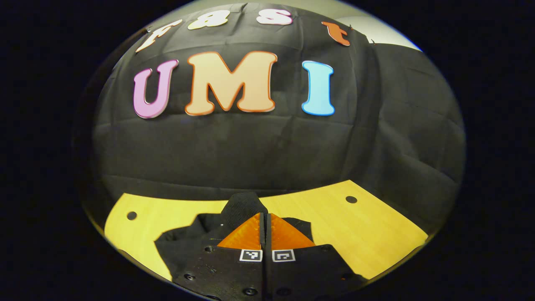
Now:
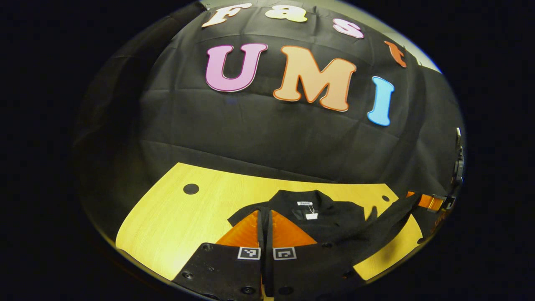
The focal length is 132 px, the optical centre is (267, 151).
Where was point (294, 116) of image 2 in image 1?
[215, 129]
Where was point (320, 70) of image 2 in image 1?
[231, 71]
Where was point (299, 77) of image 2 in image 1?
[208, 85]
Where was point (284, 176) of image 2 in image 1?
[224, 194]
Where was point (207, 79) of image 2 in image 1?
[135, 107]
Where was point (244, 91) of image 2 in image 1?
[164, 114]
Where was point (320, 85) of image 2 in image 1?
[234, 87]
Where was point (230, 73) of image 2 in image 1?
[150, 97]
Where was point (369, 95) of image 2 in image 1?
[300, 84]
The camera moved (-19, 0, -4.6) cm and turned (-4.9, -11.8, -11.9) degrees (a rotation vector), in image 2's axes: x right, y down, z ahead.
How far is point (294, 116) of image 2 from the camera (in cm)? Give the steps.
Match in image 1: (215, 129)
Lens distortion: too large to triangulate
Depth by eye ≈ 50.4 cm
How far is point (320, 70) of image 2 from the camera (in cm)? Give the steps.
Match in image 1: (231, 71)
Lens distortion: too large to triangulate
Depth by eye ≈ 40.5 cm
